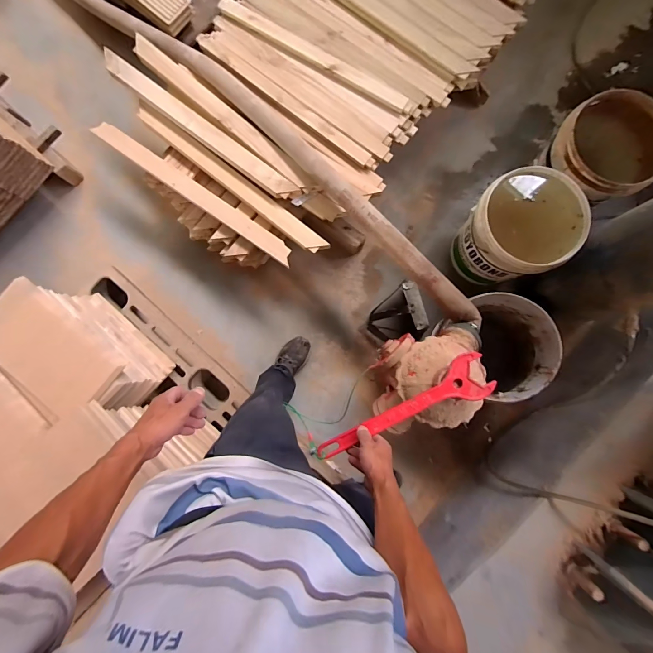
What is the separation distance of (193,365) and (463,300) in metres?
0.901

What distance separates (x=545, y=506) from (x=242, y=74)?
1550 mm

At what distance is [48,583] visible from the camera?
25.9 cm

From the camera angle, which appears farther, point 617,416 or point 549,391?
point 549,391

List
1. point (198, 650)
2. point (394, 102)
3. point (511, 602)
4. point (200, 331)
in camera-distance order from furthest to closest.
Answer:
point (200, 331) > point (394, 102) > point (511, 602) > point (198, 650)

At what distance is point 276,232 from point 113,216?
763 millimetres

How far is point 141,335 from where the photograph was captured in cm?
113.4

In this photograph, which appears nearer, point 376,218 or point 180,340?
point 376,218

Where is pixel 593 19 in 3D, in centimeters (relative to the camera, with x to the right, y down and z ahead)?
(101.7, -116.9, 126.3)

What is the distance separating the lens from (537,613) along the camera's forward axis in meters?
0.806

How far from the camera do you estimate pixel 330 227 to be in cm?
118.0

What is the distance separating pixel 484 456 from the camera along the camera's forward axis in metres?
1.102

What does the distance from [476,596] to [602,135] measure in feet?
4.415

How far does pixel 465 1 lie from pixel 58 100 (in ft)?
4.946

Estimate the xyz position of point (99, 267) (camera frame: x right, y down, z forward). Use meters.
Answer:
(-0.959, -0.248, 1.403)

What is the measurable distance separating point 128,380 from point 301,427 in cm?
61.0

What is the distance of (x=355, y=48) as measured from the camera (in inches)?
42.01

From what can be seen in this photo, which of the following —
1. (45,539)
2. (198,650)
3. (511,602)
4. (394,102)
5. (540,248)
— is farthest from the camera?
(394,102)

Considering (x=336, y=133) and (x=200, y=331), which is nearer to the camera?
(x=336, y=133)

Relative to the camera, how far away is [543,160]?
1.083 metres

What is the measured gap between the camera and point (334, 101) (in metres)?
1.084

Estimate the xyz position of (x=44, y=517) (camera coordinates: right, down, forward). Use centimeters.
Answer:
(-28.5, 19.3, 33.6)

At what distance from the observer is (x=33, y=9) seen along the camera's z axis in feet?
4.383
